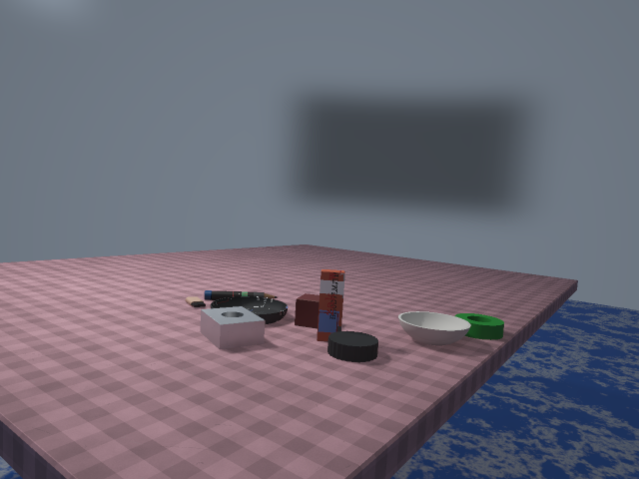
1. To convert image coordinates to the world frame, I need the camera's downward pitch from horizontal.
5°
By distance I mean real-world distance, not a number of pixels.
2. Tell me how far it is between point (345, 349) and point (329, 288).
0.08m
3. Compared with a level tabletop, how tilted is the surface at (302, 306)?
90°
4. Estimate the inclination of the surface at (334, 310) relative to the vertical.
0°
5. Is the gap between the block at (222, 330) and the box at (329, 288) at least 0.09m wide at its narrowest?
no
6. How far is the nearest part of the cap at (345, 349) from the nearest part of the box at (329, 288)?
0.01m
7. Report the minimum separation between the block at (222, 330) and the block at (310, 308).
0.07m
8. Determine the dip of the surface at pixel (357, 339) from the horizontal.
0°
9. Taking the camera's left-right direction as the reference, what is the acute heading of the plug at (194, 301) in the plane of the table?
58°
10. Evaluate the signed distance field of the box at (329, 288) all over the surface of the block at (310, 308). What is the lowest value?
0.04m
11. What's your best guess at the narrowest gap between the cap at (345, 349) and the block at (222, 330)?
0.07m
